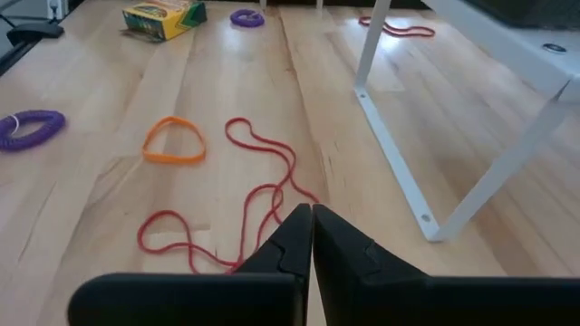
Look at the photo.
depth to pixel (524, 17) - 140 mm
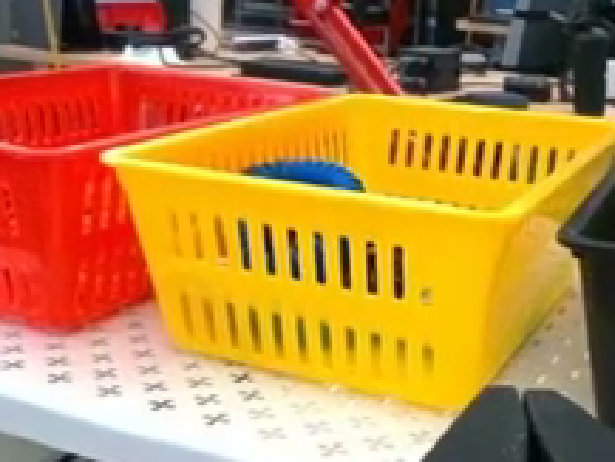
depth to pixel (287, 265) - 231 mm
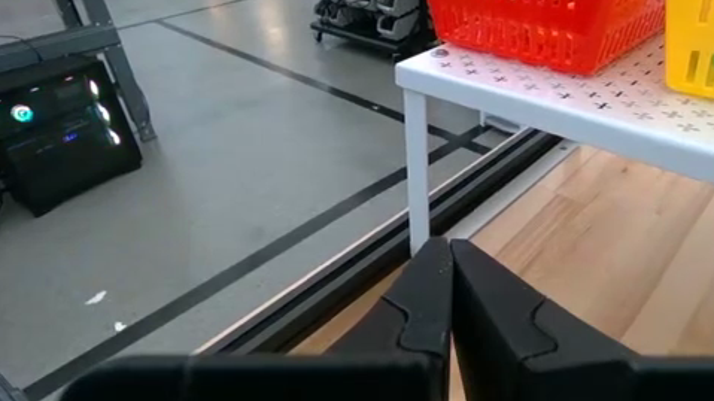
depth to pixel (686, 236) - 308 mm
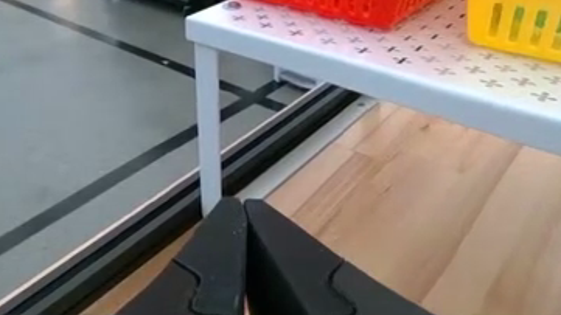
depth to pixel (153, 50) - 2527 mm
